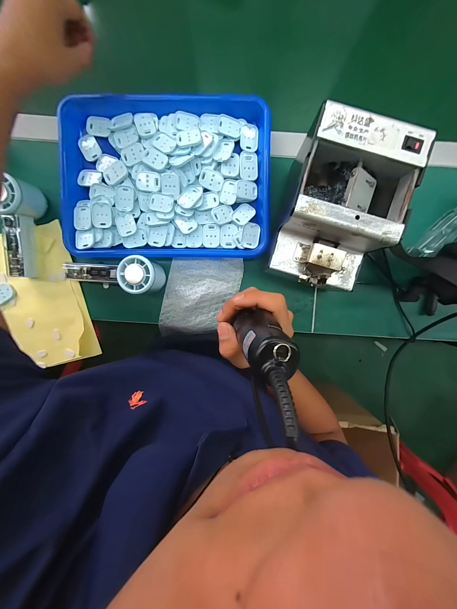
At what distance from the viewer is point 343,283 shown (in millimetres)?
319

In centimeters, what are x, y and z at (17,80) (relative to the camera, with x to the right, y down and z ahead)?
(-21.5, -22.8, 23.1)

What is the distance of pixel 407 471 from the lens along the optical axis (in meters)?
0.993

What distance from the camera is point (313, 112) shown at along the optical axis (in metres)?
0.763

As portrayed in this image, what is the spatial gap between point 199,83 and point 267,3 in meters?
0.248

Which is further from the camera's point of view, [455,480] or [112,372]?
[455,480]

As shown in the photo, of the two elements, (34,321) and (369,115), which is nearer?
(369,115)

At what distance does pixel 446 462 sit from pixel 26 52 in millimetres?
1825

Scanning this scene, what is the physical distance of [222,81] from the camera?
722mm

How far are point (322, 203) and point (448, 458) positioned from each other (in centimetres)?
152.7

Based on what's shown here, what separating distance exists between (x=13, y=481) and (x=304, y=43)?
1067mm

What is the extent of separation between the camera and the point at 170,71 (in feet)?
2.159

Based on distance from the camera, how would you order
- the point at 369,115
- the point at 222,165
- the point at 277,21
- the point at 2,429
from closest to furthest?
the point at 2,429
the point at 369,115
the point at 222,165
the point at 277,21

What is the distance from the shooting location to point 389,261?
0.388 metres

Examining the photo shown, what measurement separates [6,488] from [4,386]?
0.292 feet

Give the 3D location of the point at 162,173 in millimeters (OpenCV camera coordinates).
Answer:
(-104, -207, 358)

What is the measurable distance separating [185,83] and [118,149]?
54.3 cm

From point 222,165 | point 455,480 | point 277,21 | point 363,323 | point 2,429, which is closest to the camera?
point 2,429

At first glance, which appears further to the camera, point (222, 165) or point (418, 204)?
point (418, 204)

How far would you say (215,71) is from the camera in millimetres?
701

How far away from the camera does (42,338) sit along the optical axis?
403mm

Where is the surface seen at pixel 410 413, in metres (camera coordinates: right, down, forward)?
(0.930, 0.557, 1.160)

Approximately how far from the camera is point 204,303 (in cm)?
39.1
